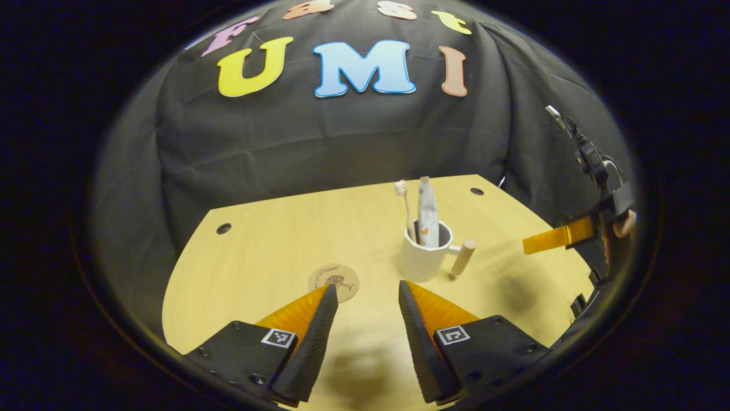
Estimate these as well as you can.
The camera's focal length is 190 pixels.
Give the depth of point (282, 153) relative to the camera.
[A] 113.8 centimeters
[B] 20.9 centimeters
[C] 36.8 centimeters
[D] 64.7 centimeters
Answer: D
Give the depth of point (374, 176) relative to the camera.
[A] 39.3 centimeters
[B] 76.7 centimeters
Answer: B
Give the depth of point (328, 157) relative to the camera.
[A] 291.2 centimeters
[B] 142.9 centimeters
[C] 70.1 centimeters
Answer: C
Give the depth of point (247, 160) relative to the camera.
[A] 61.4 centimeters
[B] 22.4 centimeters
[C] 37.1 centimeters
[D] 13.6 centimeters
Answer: A
